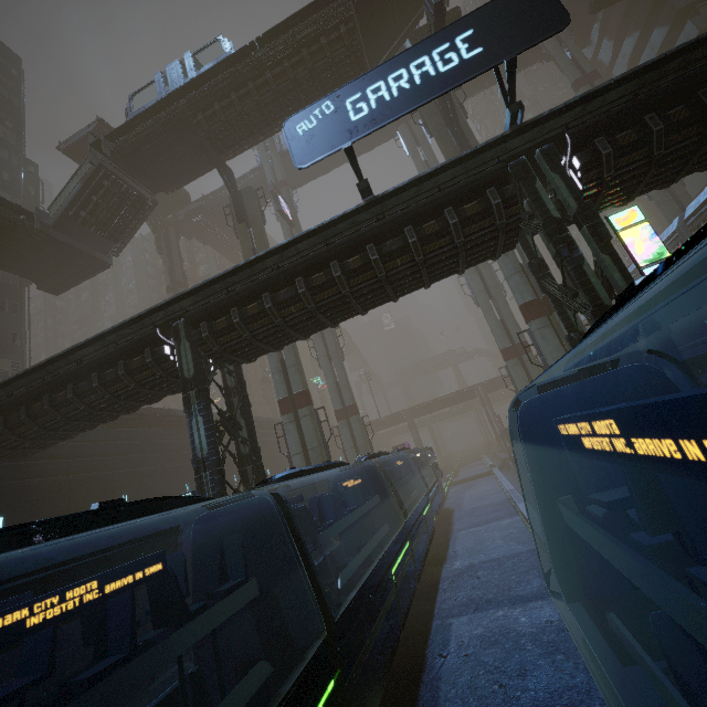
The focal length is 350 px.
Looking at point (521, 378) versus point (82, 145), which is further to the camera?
point (82, 145)

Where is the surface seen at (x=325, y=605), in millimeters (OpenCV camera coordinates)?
(-534, 4789, 6707)

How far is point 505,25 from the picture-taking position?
919cm

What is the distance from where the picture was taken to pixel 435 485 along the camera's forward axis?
2656 cm

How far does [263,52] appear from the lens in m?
21.8

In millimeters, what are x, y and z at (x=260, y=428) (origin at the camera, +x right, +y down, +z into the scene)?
(-11008, 8793, 41688)

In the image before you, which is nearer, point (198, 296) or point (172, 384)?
point (198, 296)

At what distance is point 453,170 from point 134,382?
13868mm

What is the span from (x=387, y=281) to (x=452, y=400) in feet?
178

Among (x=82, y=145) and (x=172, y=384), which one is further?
(x=82, y=145)

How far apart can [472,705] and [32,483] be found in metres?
21.9

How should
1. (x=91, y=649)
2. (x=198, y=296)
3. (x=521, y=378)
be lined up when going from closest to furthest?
(x=91, y=649)
(x=198, y=296)
(x=521, y=378)

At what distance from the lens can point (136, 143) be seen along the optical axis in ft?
78.9

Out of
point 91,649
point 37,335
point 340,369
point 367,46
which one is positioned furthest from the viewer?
point 37,335

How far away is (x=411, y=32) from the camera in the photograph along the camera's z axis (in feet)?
81.2

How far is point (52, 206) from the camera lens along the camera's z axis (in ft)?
83.4

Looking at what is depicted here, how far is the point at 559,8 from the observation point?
29.0 feet

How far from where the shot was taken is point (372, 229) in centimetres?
1155

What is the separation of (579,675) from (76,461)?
24.8 metres

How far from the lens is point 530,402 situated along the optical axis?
5.23 metres

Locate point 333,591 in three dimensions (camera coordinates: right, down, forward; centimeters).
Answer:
(-63, 737, 1095)

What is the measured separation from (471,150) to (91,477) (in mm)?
25670

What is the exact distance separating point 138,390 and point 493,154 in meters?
15.5
